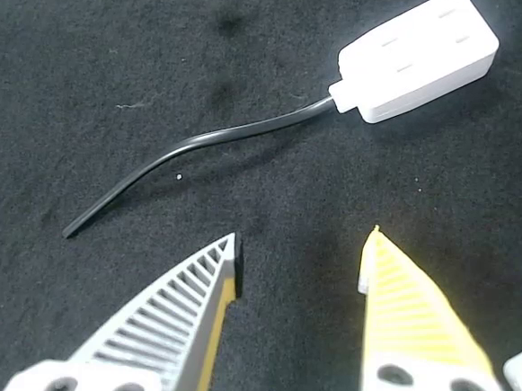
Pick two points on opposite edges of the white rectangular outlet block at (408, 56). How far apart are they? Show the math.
True size ≈ 3.3 cm
Edges: (391, 20), (430, 99)
Size in the image = √((430 - 391)² + (99 - 20)²) = 88 px
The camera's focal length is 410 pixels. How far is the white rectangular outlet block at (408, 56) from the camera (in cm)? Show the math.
Distance = focal length × true size / size in the image = 410 × 3.3 / 88 = 15.4 cm
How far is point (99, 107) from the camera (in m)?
0.200
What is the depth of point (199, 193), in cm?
17.4
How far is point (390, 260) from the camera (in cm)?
11.9
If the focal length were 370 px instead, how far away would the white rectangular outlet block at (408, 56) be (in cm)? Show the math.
Distance = focal length × true size / size in the image = 370 × 3.3 / 88 = 13.9 cm
